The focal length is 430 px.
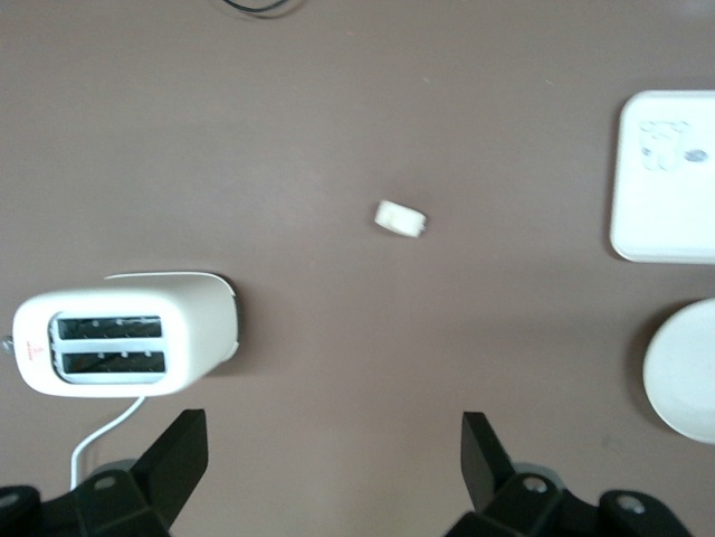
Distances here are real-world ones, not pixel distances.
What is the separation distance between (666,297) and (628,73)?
30.7 centimetres

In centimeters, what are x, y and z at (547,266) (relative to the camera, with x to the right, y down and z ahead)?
(26.2, -0.9, 60.4)

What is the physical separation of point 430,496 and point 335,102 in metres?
0.594

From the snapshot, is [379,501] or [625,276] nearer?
[625,276]

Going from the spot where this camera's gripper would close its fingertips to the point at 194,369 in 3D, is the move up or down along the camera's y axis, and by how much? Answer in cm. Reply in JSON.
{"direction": "down", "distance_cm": 5.2}

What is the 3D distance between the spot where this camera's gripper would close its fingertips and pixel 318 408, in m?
0.509

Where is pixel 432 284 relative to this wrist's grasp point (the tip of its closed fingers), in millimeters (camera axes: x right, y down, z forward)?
(113, -46, 454)

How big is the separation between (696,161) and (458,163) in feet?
1.021

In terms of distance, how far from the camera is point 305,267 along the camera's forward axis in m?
0.629

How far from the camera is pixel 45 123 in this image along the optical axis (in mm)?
635

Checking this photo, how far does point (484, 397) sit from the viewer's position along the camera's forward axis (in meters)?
0.630

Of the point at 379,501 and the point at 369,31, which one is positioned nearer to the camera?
the point at 369,31

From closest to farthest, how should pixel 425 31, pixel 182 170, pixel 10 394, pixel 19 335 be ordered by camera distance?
pixel 19 335, pixel 425 31, pixel 182 170, pixel 10 394

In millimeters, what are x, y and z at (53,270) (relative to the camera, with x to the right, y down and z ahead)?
(-473, -5, 659)

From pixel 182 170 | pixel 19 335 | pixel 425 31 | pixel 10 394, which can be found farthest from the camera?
pixel 10 394

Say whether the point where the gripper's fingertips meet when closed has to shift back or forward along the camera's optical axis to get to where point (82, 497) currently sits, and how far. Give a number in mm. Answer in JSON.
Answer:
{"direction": "back", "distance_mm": 65}

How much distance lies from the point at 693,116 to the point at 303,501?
774 mm

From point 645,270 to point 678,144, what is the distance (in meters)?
0.170

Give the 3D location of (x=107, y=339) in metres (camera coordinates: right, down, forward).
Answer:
(-0.306, 0.080, 0.519)

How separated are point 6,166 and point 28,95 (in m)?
0.110

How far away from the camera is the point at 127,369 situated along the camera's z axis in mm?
522

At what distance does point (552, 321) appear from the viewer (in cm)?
61.1

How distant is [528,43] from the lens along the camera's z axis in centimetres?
57.5

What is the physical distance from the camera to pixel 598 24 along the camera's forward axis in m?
0.566

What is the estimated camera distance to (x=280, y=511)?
2.208ft

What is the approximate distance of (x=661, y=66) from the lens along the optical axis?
0.566m

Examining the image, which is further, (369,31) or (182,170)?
(182,170)
